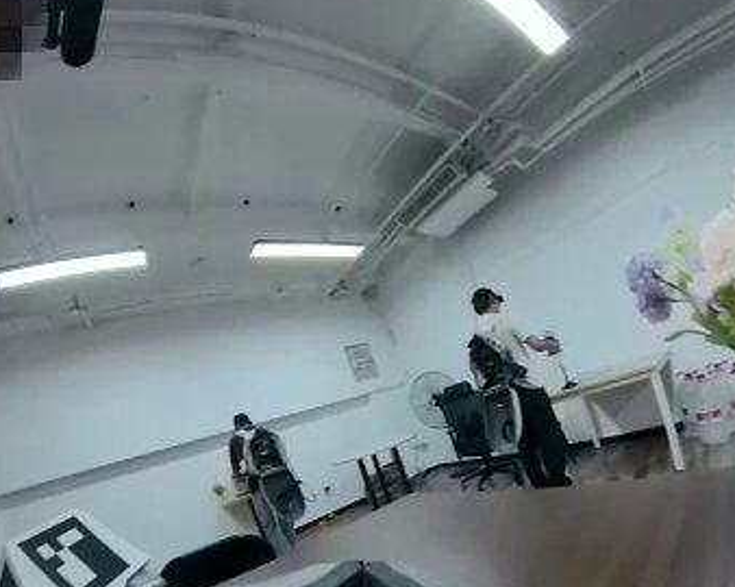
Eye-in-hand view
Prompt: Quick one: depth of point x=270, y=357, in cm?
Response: Looks like 389.4 centimeters.

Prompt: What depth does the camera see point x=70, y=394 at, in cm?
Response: Looks like 257.6 centimeters.

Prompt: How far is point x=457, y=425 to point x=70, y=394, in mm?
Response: approx 4059 millimeters

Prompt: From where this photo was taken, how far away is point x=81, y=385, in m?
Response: Approximately 2.677 meters.

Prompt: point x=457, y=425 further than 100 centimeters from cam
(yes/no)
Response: yes

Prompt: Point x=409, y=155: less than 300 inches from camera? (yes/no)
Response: yes

